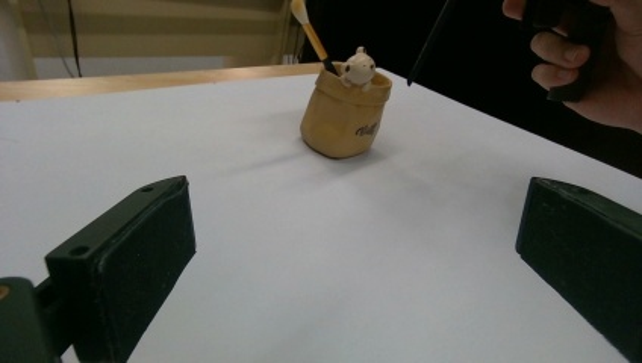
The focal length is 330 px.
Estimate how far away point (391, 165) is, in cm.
34.9
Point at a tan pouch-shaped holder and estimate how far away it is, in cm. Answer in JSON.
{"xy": [344, 111], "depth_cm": 30.6}
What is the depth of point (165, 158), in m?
0.272
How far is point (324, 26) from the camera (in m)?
1.534
